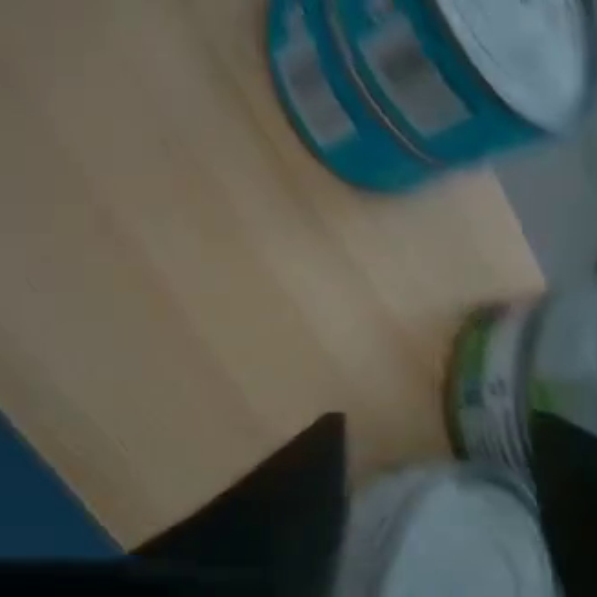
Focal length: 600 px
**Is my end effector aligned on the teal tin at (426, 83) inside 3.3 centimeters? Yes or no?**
No.

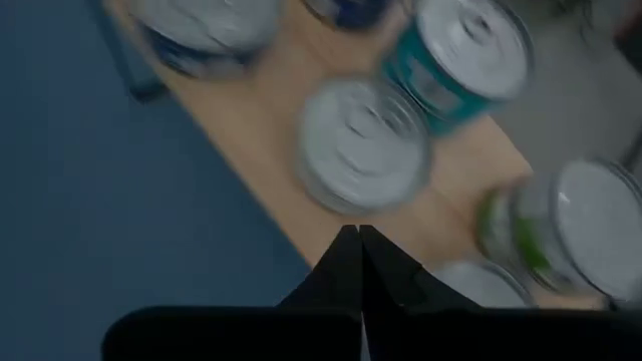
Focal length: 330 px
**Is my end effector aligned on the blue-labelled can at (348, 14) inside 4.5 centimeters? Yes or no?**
No.

